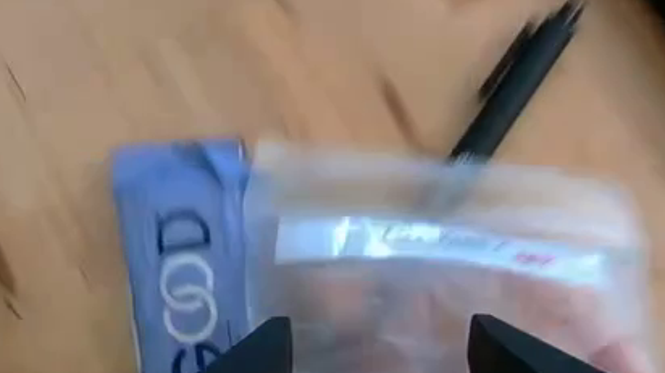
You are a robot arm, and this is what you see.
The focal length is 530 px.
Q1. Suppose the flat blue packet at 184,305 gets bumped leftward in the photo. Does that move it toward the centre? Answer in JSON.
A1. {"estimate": "no"}

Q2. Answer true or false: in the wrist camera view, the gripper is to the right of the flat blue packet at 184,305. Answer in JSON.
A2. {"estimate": "true"}

